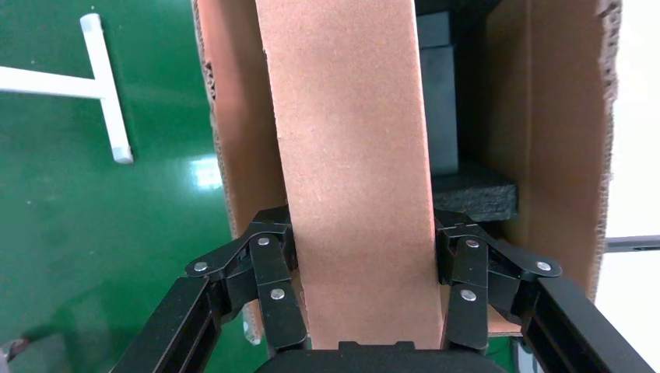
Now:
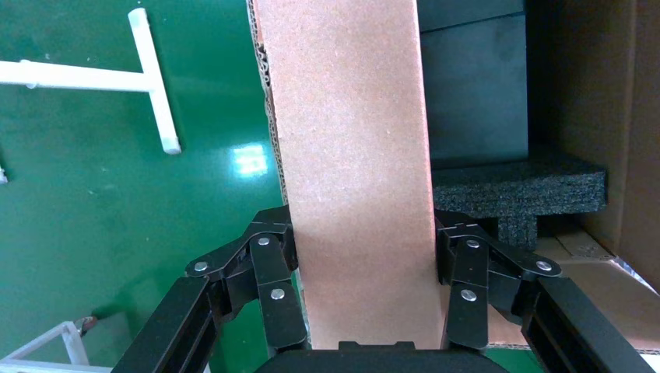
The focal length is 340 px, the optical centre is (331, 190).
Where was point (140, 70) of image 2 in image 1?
[91, 76]
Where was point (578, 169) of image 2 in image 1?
[494, 183]
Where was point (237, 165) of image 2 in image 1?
[193, 177]
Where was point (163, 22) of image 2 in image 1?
[117, 29]
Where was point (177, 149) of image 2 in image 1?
[128, 159]
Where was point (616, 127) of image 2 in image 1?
[522, 147]
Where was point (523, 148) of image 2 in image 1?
[452, 164]
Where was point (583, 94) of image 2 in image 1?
[499, 118]
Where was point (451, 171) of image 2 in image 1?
hidden
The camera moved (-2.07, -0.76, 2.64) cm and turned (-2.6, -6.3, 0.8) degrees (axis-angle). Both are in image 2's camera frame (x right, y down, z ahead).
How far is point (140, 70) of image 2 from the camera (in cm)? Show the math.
Same point in image 1: (91, 76)
Lens distortion: small
With the camera's turn undone = (91, 76) rotated by (2.6, 6.3, -0.8) degrees = (139, 70)
Disparity in x = 139 - 140 = -1 px, too small to triangulate
Depth ≈ 111.2 cm
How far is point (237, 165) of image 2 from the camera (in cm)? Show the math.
Same point in image 1: (193, 177)
Lens distortion: small
With the camera's turn undone = (193, 177) rotated by (2.6, 6.3, -0.8) degrees = (234, 164)
Disparity in x = 234 - 237 = -3 px, too small to triangulate
Depth ≈ 115.9 cm
